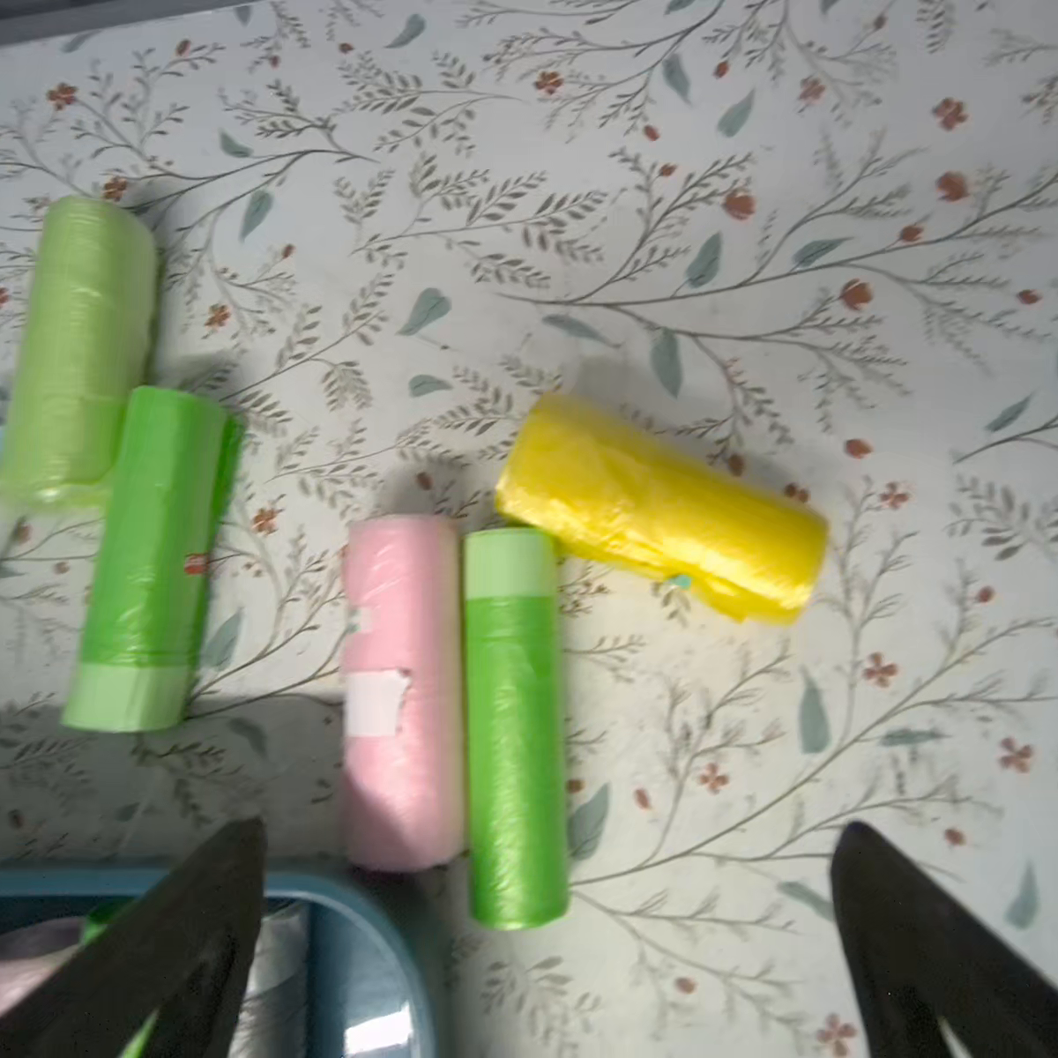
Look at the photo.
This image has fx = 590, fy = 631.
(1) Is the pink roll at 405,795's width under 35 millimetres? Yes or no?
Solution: No.
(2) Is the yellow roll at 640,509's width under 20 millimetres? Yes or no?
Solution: No.
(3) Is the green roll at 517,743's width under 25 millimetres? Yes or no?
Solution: No.
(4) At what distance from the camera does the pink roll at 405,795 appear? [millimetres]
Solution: 230
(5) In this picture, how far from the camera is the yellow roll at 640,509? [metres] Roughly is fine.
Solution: 0.24
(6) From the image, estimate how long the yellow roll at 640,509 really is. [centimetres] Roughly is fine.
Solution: 13
